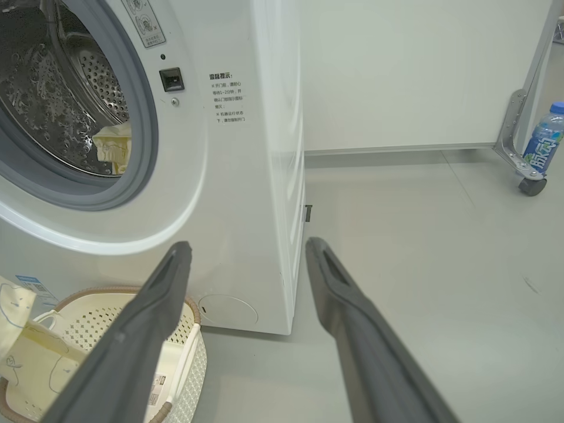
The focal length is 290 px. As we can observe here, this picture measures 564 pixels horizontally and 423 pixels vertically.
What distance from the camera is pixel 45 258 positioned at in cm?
48.7

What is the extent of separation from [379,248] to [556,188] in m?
0.559

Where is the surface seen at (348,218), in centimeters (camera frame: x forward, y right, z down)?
(82.0, 18.1, 1.7)

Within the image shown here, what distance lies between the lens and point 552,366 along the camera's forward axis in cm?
49.1

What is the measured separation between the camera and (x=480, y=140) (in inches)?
36.37

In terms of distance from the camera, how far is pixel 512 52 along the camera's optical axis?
769 mm

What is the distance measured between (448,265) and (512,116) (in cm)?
52.7

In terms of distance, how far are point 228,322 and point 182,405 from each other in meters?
0.165

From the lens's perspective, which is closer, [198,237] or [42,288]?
[198,237]

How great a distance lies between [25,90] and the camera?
16.99 inches

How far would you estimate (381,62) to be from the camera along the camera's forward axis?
2.578ft

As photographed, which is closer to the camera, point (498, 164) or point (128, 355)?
point (128, 355)

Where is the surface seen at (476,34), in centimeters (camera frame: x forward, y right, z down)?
(74.3, 48.3, -44.0)

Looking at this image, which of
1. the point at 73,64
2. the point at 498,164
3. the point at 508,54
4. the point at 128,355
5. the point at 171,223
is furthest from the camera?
the point at 498,164

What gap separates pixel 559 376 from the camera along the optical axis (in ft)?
1.565

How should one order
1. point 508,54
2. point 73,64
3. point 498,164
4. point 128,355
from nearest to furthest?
point 128,355, point 73,64, point 508,54, point 498,164

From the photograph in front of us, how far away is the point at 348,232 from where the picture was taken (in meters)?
0.774

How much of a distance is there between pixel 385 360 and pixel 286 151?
1.177ft

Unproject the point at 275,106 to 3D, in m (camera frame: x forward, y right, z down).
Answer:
(0.308, -0.007, -0.112)

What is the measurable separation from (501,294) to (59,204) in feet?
2.719

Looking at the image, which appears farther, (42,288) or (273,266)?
(42,288)

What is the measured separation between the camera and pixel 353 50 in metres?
0.769

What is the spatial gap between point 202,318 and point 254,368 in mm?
128
